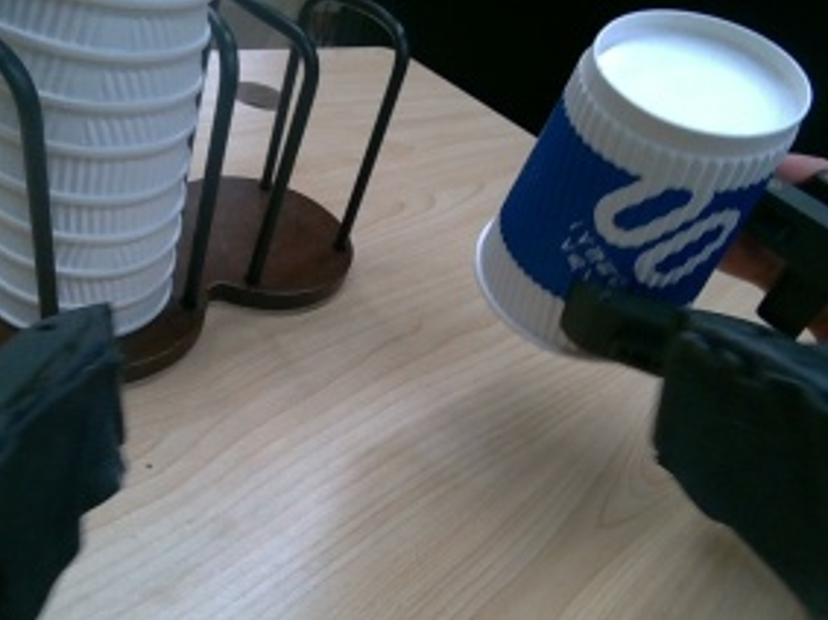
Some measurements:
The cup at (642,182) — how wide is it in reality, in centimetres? 6.2 cm
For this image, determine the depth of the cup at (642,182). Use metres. 0.173 m
